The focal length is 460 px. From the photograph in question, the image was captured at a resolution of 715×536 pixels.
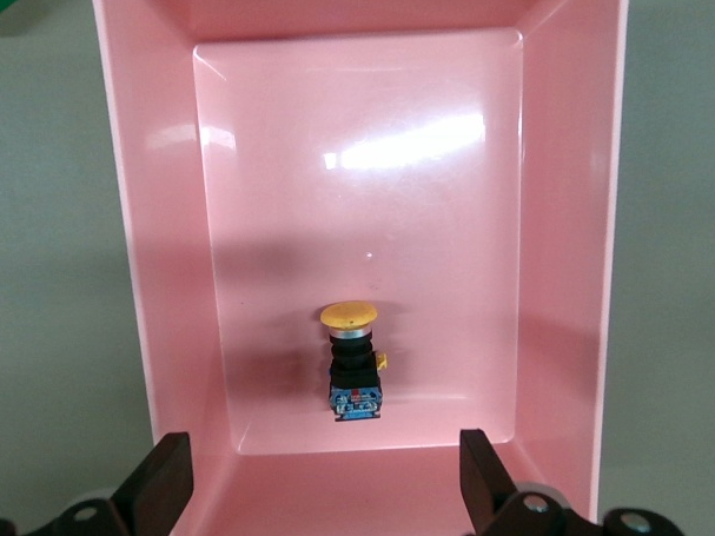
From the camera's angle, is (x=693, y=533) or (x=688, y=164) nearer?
(x=688, y=164)

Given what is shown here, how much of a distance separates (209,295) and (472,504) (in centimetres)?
23.5

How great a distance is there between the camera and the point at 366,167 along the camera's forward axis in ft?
1.02

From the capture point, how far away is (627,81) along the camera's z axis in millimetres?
306

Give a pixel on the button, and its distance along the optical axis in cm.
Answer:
(350, 363), 30.7 cm

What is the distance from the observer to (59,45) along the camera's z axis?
297 mm

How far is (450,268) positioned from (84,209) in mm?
261

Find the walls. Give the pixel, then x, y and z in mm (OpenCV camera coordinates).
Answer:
[171, 284], at (-107, 10, 260)

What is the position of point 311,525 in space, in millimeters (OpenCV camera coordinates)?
(-28, 160, 279)

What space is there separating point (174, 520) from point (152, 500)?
0.065 ft

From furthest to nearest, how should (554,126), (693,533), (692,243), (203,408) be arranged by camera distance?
1. (693,533)
2. (692,243)
3. (203,408)
4. (554,126)

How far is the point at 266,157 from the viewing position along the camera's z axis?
0.31 metres

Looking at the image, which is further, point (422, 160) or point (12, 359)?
point (12, 359)

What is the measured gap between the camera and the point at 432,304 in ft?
1.08

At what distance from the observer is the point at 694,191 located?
320 millimetres

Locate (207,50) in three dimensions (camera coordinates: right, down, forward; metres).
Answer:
(-0.098, -0.143, 0.298)

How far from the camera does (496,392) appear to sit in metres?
0.34

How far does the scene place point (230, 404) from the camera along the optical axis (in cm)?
34.2

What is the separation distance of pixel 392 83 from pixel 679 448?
35.4 centimetres
